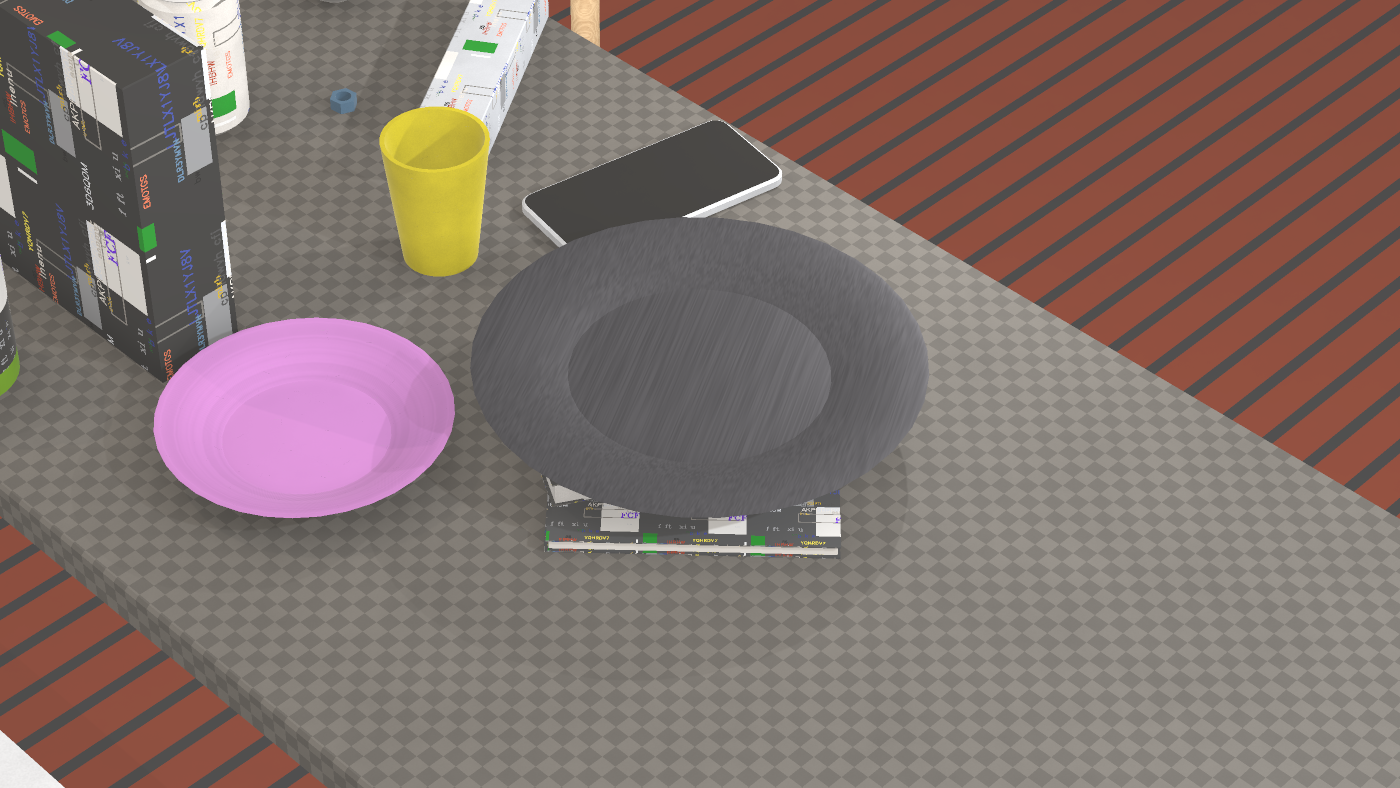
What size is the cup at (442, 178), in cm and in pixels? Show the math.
Real span: about 10.4 cm
Endpoints: (427, 107), (462, 271)
Apparent span = sqrt((462 - 427)^2 + (271 - 107)^2) = 168 px
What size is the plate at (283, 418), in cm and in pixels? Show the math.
Real span: about 17.3 cm
Endpoints: (154, 418), (453, 418)
Apparent span = 453 - 154 = 299 px
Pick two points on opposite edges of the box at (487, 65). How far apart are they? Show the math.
Real span: about 5.2 cm
Endpoints: (448, 48), (520, 79)
Apparent span = sqrt((520 - 448)^2 + (79 - 48)^2) = 78 px
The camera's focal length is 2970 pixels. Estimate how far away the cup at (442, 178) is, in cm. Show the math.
Depth = focal length * real span / apparent span = 2970 * 10.4 / 168 = 183.9 cm
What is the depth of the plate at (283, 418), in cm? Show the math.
Depth = focal length * real span / apparent span = 2970 * 17.3 / 299 = 171.8 cm
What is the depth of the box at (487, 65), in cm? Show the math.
Depth = focal length * real span / apparent span = 2970 * 5.2 / 78 = 198.0 cm
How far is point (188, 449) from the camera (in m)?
1.713
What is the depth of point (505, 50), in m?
1.975
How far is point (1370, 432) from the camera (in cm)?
274.1
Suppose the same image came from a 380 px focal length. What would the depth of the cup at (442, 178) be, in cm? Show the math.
Depth = focal length * real span / apparent span = 380 * 10.4 / 168 = 23.5 cm
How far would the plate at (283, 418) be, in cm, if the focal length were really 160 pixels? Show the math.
Depth = focal length * real span / apparent span = 160 * 17.3 / 299 = 9.3 cm
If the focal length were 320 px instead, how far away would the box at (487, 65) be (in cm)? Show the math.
Depth = focal length * real span / apparent span = 320 * 5.2 / 78 = 21.3 cm
